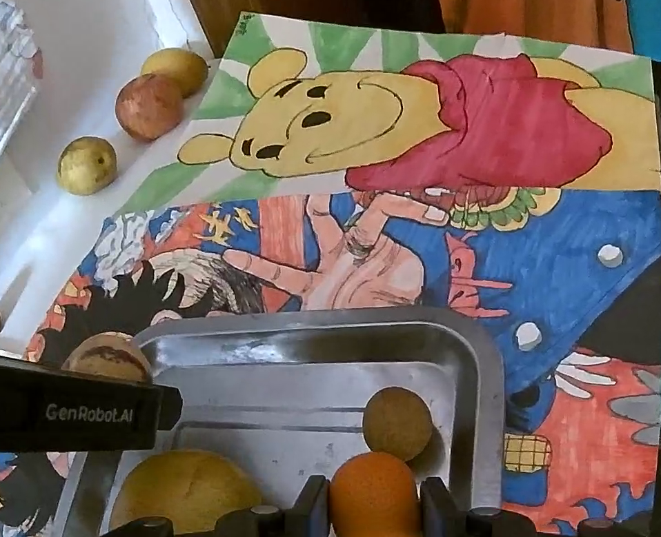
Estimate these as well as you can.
Q: What's the distance from my viewpoint to the point at column 428, row 384? Roughly is fine. Write numbers in words.
A: twenty centimetres
Q: I need the actual distance from the point at column 639, row 304 to the point at column 546, row 265, not the on-screen one. Roughly is fine. Write numbers in words.
A: four centimetres
Q: Given the point at column 639, row 304 and the point at column 390, row 132, return the one closer to the camera.
A: the point at column 639, row 304
Q: quick q: the point at column 546, row 265 farther from cam than the point at column 89, row 147?
A: no
Q: Distance of the point at column 73, row 278 from the lens? Roughly is fine. Write numbers in words.
A: thirty-four centimetres
Q: Say the depth of the point at column 495, row 464. Roughly is fine. Write numbers in words.
A: sixteen centimetres
